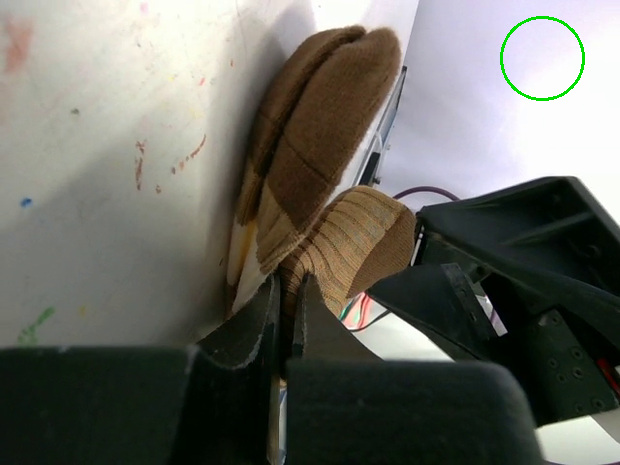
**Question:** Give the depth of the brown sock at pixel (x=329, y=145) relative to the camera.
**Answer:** 9.3 cm

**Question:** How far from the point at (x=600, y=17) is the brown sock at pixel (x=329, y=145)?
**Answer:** 54.1 cm

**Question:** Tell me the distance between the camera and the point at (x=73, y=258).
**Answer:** 5.9 cm

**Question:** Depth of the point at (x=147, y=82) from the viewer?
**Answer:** 6.2 cm

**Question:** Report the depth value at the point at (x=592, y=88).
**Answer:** 49.9 cm

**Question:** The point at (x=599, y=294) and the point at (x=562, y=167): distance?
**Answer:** 54.3 cm

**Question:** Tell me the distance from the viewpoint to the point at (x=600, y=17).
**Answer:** 44.4 cm

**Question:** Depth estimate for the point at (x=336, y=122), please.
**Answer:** 9.3 cm

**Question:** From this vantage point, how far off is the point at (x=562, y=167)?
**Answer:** 59.3 cm

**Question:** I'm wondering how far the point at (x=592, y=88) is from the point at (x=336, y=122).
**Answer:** 57.5 cm

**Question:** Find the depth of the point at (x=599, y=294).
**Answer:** 14.9 cm

